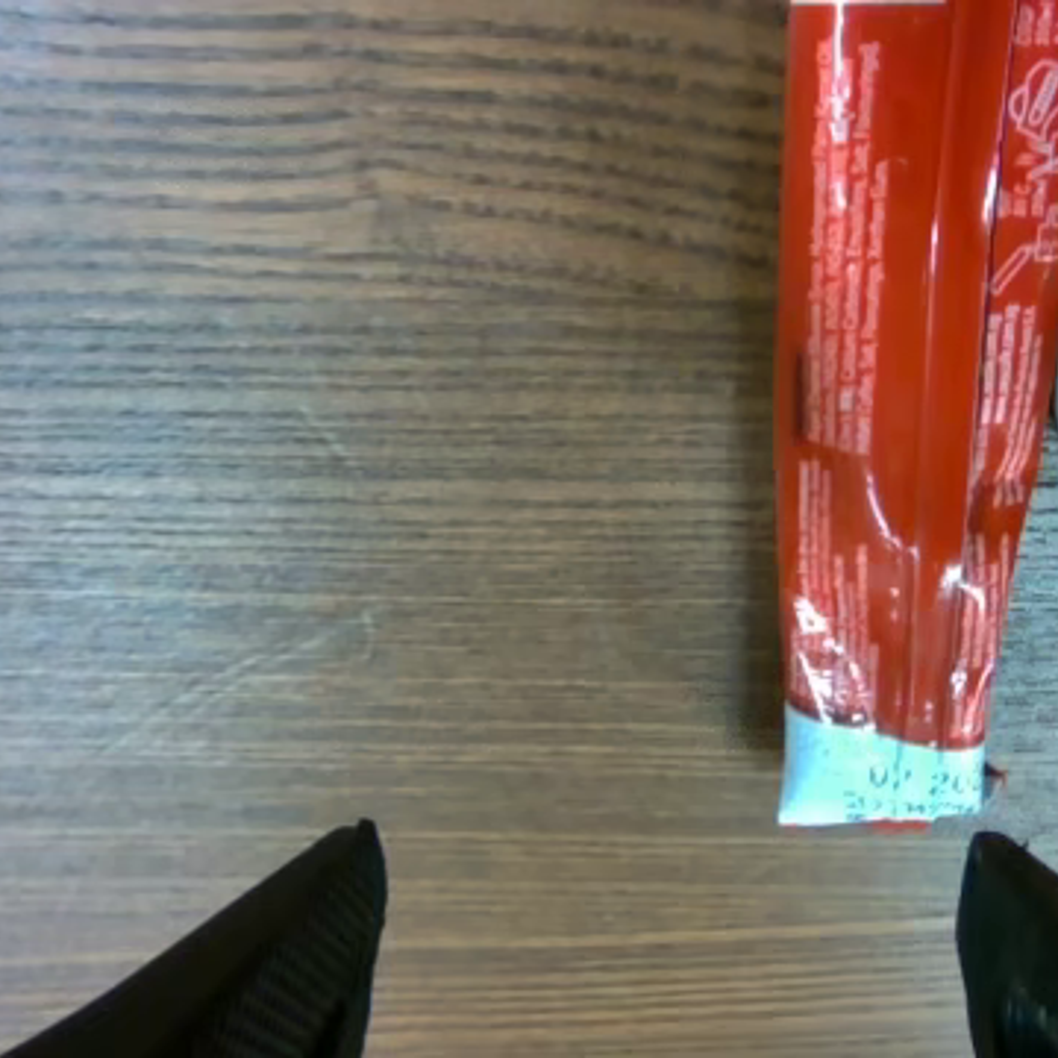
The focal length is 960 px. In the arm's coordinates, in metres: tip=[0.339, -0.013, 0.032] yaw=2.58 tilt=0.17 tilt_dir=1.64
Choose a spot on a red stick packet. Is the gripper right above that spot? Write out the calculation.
Red stick packet: pixel (944, 104)
Going straight down, the gripper lands at: (637, 607)
Gap right in the image ≈ 0.029 m
Gap up in the image ≈ 0.067 m
Image right, in the arm's axes = (cos(yaw), sin(yaw)) = (cos(2.58), sin(2.58)) = (-0.846, 0.533)
Image up, in the arm's axes = (-sin(yaw), cos(yaw)) = (-0.533, -0.846)
Move = gap right × image right + gap up × image up = 0.029 × (-0.846, 0.533) + 0.067 × (-0.533, -0.846) = (-0.060, -0.041) m
Target = tip + move = (0.339, -0.013) + (-0.060, -0.041) = (0.279, -0.054) m
Distance to move = √((-0.060)² + (-0.041)²) = 0.073 m
Lined up (within 0.02 m)? 0.073 ≥ 0.02, so no
